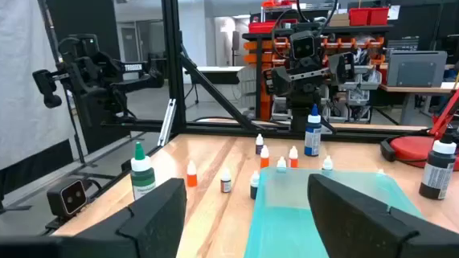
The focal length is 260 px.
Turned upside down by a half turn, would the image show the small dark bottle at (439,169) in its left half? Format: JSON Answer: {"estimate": "yes"}
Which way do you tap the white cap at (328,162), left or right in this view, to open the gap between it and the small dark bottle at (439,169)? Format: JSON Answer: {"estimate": "left"}
